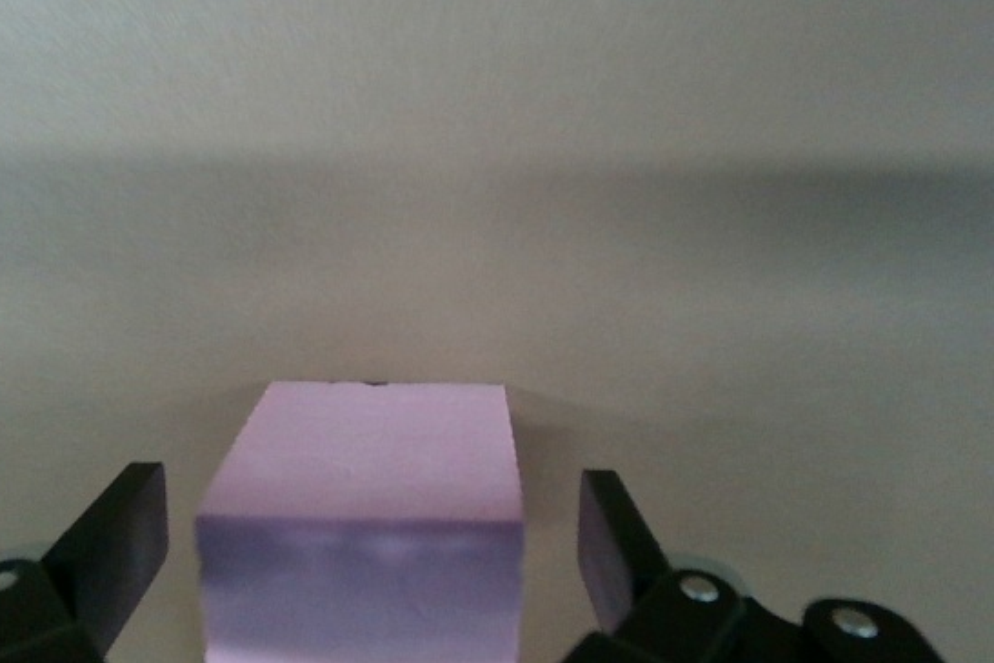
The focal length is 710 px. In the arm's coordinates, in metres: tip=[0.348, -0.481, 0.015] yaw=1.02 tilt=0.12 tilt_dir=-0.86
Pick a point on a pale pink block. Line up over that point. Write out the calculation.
Pale pink block: pixel (364, 496)
Spot straight below the gripper: (374, 504)
Error right in the picture: about 0.002 m
Error up in the picture: about 0.022 m
Picture right, in the arm's axes = (cos(yaw), sin(yaw)) = (cos(1.02), sin(1.02)) = (0.523, 0.852)
Picture up, in the arm's axes = (-sin(yaw), cos(yaw)) = (-0.852, 0.523)
Move = error right * picture right + error up * picture up = 0.002 * (0.523, 0.852) + 0.022 * (-0.852, 0.523) = (-0.018, 0.013) m
New position = tip + move = (0.348, -0.481) + (-0.018, 0.013) = (0.330, -0.468) m
Distance to move = sqrt((-0.018)^2 + 0.013^2) = 0.022 m
Lined up already (within 0.02 m)? 0.022 >= 0.02, so no
